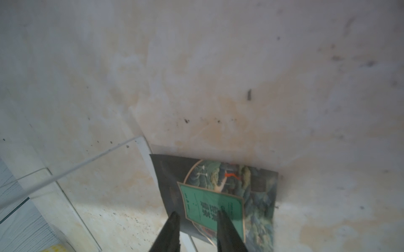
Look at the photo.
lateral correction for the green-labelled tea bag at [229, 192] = Right
